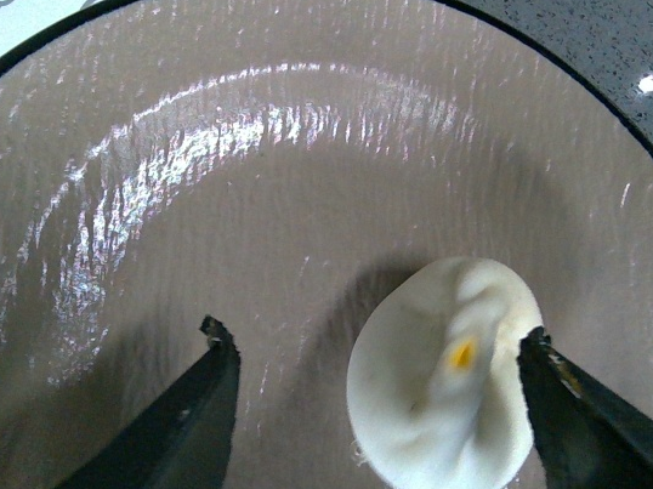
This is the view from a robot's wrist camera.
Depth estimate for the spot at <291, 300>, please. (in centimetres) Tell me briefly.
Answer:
The depth of the spot at <291, 300> is 13.4 centimeters.
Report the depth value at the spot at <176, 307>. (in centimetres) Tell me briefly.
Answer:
The spot at <176, 307> is at a depth of 12.6 centimeters.
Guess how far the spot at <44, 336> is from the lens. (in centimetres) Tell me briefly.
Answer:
Seen from the camera, the spot at <44, 336> lies at a depth of 11.2 centimeters.
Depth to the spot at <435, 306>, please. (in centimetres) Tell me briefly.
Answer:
The spot at <435, 306> sits 12.4 centimeters from the camera.
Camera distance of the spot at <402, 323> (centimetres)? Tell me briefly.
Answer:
Seen from the camera, the spot at <402, 323> lies at a depth of 12.8 centimeters.
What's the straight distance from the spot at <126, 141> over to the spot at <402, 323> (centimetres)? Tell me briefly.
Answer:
The real-world distance between the spot at <126, 141> and the spot at <402, 323> is approximately 8.8 centimeters.
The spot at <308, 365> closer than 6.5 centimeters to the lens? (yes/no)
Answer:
no
